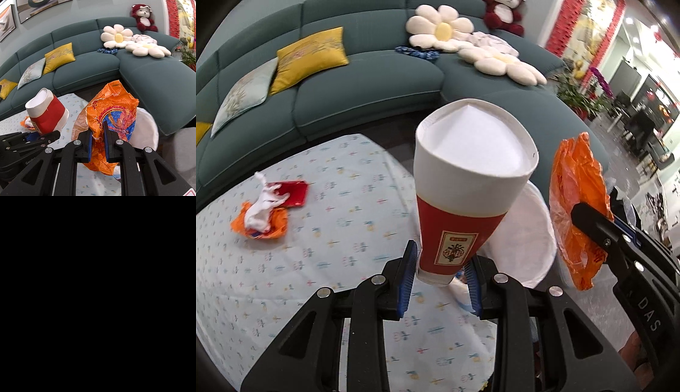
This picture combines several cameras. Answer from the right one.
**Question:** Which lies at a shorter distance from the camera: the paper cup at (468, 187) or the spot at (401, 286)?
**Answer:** the paper cup at (468, 187)

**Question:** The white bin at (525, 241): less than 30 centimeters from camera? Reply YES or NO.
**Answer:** NO

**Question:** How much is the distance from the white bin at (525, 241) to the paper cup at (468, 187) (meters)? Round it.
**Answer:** 0.38 meters

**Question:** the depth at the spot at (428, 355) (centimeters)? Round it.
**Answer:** 19 centimeters

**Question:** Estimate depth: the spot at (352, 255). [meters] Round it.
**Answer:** 0.26 meters

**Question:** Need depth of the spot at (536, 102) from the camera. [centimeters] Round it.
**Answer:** 66 centimeters

